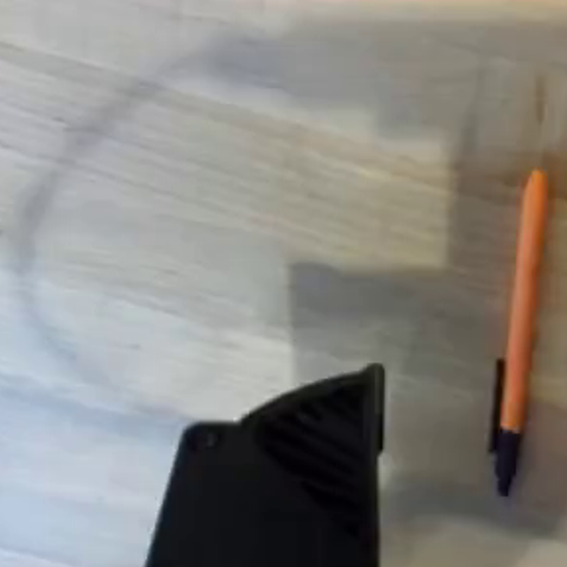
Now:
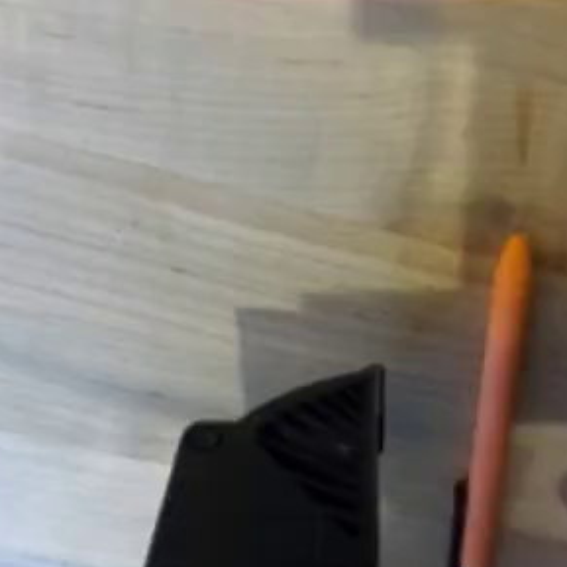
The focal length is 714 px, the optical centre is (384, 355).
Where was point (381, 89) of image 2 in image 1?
[449, 76]
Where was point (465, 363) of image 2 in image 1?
[504, 265]
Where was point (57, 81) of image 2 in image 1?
[244, 71]
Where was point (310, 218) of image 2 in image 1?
[400, 161]
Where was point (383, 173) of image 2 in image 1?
[449, 131]
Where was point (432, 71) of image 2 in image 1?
[481, 64]
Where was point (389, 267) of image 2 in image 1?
[452, 195]
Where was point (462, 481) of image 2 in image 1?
[501, 361]
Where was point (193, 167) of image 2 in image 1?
[325, 126]
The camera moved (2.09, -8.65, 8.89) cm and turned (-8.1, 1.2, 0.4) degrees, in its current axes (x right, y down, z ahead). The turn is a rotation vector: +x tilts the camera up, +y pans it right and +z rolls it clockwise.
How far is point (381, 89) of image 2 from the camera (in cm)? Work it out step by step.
Same point in image 1: (449, 76)
Lens distortion: small
Corrected for the turn = (449, 76) rotated by (8.1, -1.2, -0.4) degrees = (435, -48)
Disparity in y = -48 - 89 = -137 px
Pixels from centre = -48 - 355 = -403 px
Depth = (focal length × move down - pixels from centre × move ahead) / disparity = (714 × (-8.65) - (-403) × 8.89) / (-137) = (-6176.1 - (-3582.67)) / (-137) = -2593.43 / (-137) = 18.9 cm
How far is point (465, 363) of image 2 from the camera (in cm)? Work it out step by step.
Same point in image 1: (504, 265)
Lens distortion: small
Corrected for the turn = (504, 265) rotated by (8.1, -1.2, -0.4) degrees = (491, 160)
Disparity in y = 160 - 363 = -203 px
Pixels from centre = 160 - 355 = -195 px
Depth = (focal length × move down - pixels from centre × move ahead) / disparity = (714 × (-8.65) - (-195) × 8.89) / (-203) = (-6176.1 - (-1733.55)) / (-203) = -4442.55 / (-203) = 21.9 cm
